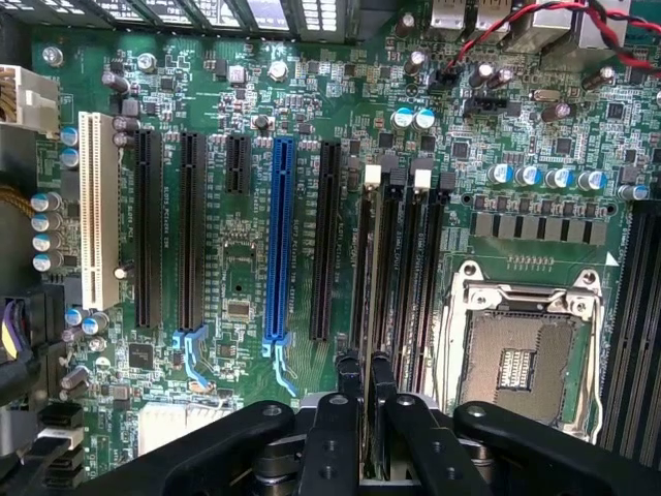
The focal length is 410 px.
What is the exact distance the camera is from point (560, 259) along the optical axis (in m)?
0.189

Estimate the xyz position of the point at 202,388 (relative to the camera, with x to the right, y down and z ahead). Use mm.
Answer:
(-57, 61, 183)

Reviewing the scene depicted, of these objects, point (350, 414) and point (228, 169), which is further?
point (228, 169)

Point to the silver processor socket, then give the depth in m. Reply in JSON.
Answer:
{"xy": [521, 358], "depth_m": 0.195}

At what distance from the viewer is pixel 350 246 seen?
190 mm

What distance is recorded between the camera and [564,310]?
0.626 feet

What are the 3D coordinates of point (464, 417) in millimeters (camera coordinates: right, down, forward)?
(34, 41, 101)

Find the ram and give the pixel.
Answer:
[370,446]

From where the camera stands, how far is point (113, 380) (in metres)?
0.203

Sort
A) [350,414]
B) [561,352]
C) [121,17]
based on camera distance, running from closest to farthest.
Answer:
[350,414] → [121,17] → [561,352]

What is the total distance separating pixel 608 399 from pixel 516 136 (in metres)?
0.133

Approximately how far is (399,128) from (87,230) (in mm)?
144

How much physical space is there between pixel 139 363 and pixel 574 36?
0.235m

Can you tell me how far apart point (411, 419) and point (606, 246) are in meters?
0.147

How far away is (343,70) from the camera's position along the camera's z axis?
17.9cm

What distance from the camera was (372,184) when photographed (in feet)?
0.562

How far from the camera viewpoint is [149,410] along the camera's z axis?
19.5cm

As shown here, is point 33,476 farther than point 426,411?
Yes

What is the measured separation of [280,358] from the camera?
0.182m
